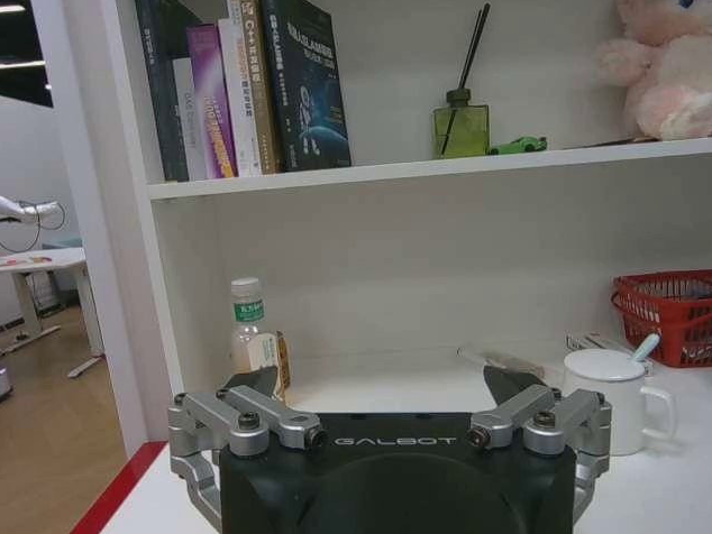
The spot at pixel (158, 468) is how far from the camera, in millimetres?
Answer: 522
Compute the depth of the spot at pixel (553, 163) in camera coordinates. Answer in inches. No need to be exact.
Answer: 21
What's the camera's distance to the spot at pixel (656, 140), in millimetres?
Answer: 614
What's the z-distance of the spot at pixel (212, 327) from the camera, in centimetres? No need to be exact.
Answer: 75
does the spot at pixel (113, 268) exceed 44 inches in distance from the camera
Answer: no
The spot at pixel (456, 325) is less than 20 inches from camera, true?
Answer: no
